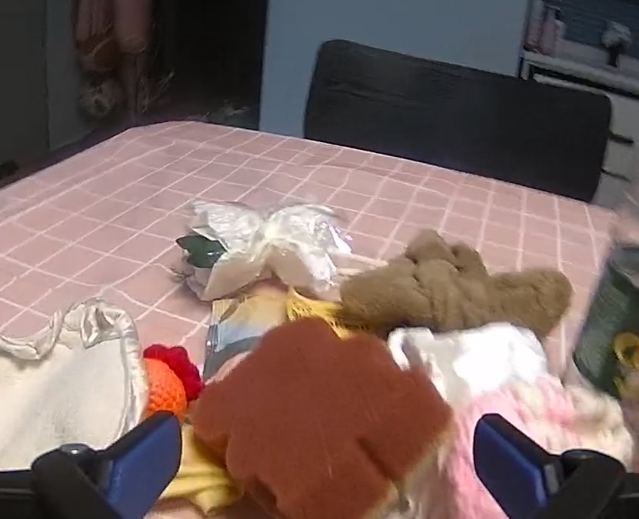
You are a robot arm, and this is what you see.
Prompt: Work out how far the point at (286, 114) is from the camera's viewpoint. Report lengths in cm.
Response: 209.9 centimetres

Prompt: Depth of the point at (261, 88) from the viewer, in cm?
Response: 207.7 centimetres

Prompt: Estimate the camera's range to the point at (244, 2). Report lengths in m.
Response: 3.301 metres

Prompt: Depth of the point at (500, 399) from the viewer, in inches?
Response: 7.5 inches

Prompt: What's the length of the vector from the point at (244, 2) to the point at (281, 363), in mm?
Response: 3502 millimetres

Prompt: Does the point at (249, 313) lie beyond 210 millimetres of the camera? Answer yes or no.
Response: Yes

